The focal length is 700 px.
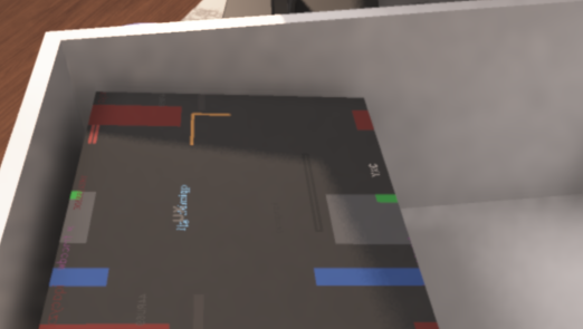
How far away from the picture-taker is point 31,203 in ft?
1.105

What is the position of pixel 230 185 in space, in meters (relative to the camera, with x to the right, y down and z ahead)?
(-0.032, 0.011, 0.369)

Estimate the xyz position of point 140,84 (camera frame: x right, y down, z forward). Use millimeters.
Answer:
(-96, -51, 441)

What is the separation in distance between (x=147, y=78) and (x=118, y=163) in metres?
0.084

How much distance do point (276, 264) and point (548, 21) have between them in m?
0.244

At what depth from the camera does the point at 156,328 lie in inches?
11.46

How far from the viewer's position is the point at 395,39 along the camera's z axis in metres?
0.439

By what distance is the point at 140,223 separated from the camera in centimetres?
34.0

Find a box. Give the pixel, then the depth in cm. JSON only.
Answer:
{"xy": [229, 247], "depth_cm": 33.3}

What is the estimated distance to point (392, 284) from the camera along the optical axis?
323mm

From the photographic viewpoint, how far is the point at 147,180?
366mm

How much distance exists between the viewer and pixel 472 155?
1.671ft

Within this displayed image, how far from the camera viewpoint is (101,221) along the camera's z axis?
338mm

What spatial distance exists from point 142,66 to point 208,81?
43 millimetres
